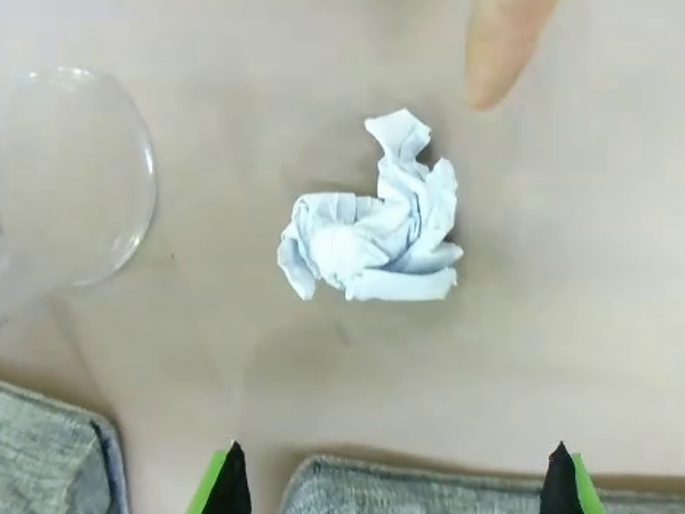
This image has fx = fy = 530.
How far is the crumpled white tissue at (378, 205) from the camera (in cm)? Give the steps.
Real span ≈ 6.0 cm
Endpoints: (294, 205), (455, 205)
Apparent span = 455 - 294 = 161 px
Distance = focal length · real span / apparent span = 530 · 6.0 / 161 = 19.8 cm
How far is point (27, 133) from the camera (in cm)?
16.5
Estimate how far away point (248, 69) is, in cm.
17.0
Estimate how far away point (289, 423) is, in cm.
22.4
